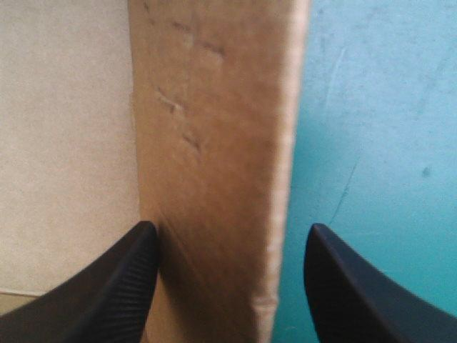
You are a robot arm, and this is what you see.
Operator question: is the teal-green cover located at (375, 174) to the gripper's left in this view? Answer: nope
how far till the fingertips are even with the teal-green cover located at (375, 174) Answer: About 1.9 in.
